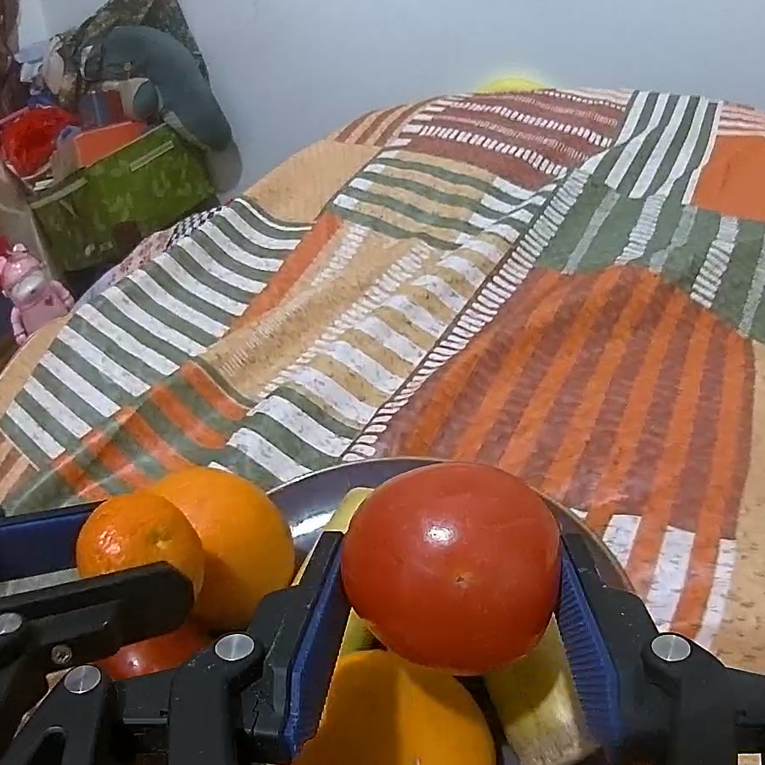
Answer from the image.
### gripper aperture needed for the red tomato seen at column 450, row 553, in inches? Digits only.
1.6

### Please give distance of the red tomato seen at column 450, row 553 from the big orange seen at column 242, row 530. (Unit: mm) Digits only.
103

